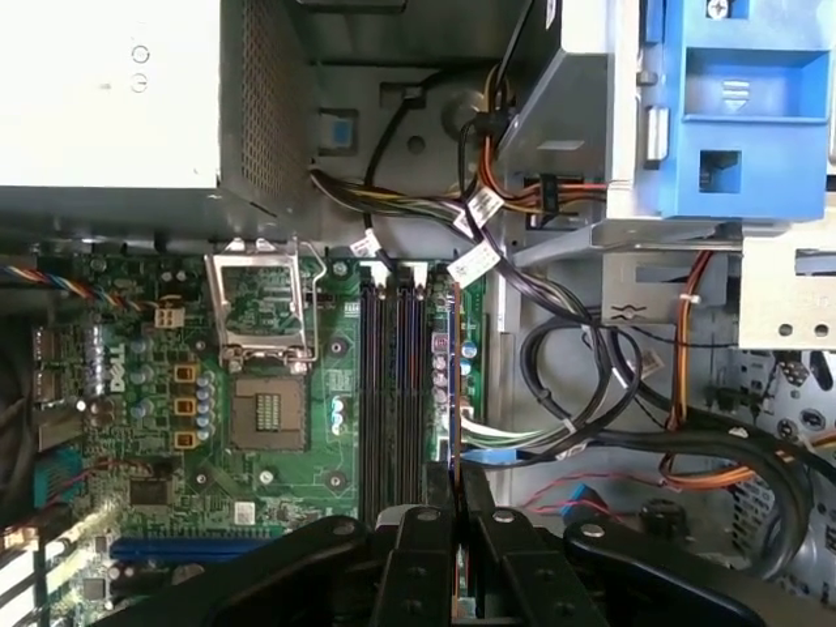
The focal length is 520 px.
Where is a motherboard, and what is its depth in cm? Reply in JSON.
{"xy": [144, 431], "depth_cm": 28.8}
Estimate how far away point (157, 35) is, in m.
0.137
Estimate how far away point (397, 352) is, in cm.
28.1
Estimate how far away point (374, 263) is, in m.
0.272
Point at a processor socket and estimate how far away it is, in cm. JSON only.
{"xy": [269, 412], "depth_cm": 28.7}
